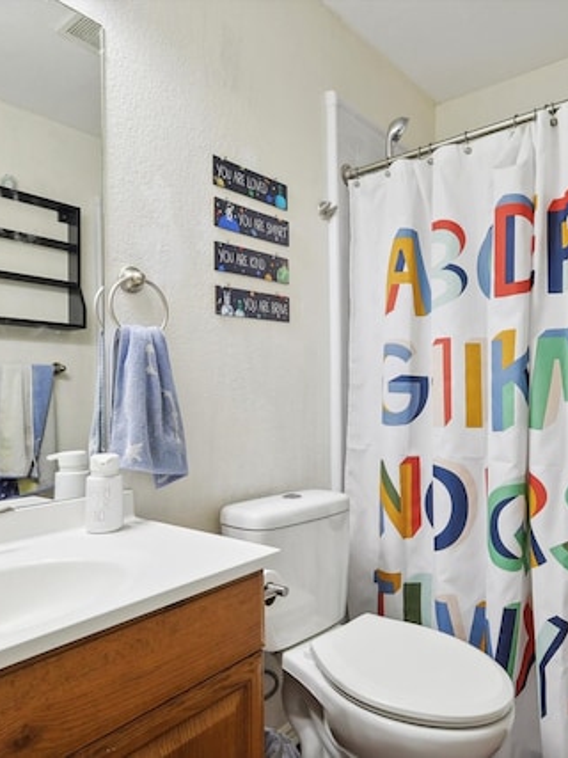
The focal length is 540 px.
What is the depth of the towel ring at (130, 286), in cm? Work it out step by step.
Opposite edges: (103, 306), (169, 306)
Real size ≈ 15.3 cm
Size in the image = 169 - 103 = 66 px
Depth = focal length × real size / size in the image = 540 × 15.3 / 66 = 125.2 cm
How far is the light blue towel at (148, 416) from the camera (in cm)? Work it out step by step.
Opposite edges: (138, 325), (157, 487)
Real size ≈ 36.0 cm
Size in the image = √((157 - 138)² + (487 - 325)²) = 163 px
Depth = focal length × real size / size in the image = 540 × 36.0 / 163 = 119.3 cm
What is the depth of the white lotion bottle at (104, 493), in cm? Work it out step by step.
Opposite edges: (103, 453), (105, 533)
Real size ≈ 16.4 cm
Size in the image = √((105 - 103)² + (533 - 453)²) = 80 px
Depth = focal length × real size / size in the image = 540 × 16.4 / 80 = 110.7 cm
